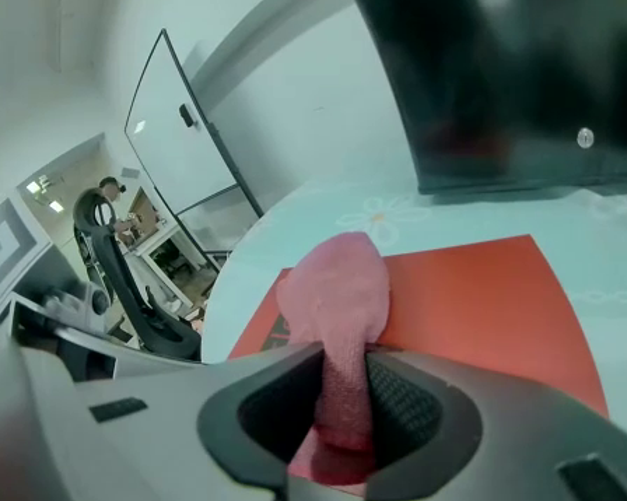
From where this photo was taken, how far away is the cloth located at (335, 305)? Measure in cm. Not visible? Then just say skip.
11.4 cm
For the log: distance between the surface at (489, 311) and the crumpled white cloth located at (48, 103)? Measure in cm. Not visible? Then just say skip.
skip
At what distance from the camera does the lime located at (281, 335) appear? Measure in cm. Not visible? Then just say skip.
skip
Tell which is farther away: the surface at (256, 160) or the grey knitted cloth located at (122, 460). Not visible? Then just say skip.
skip
